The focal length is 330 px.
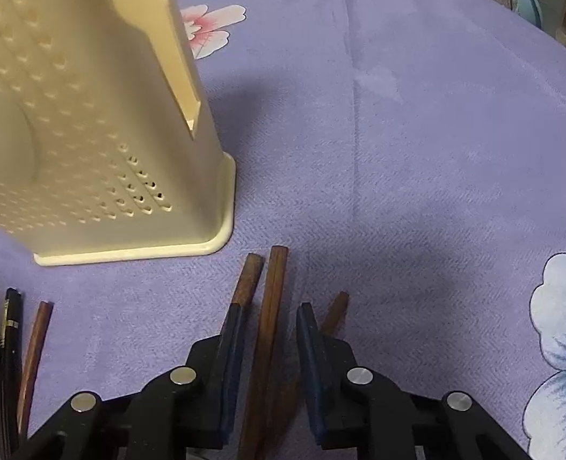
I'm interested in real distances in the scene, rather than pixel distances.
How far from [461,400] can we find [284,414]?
0.236 ft

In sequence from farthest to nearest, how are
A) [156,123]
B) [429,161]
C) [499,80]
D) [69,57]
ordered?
[499,80] > [429,161] > [156,123] > [69,57]

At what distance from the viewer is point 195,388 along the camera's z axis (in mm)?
73

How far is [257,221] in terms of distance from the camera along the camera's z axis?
15.8 centimetres

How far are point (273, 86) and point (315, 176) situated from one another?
0.085m

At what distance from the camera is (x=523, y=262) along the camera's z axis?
12.6 cm

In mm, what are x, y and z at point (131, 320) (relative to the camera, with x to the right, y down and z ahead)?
(-71, 43, 140)

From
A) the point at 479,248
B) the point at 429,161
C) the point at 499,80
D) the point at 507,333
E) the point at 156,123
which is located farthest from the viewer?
the point at 499,80

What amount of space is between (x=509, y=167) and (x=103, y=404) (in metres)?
0.209

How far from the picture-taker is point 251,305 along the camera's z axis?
0.449 feet

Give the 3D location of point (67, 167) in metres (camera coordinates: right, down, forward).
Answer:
(-0.074, -0.022, 0.095)

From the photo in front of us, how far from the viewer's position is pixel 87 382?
12.6 cm

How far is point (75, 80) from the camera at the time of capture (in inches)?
2.57

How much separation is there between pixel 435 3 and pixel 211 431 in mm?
379

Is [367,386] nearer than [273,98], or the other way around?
[367,386]

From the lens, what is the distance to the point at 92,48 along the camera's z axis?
0.193ft

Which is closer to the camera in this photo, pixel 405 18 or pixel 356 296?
pixel 356 296

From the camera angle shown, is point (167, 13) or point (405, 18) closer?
point (167, 13)

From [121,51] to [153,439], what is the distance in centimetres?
8.8

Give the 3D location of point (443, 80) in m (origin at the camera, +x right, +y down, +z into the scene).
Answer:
(0.112, -0.103, 0.193)

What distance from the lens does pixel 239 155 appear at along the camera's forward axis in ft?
0.592

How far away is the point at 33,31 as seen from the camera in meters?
0.049

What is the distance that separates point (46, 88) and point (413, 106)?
0.189 m
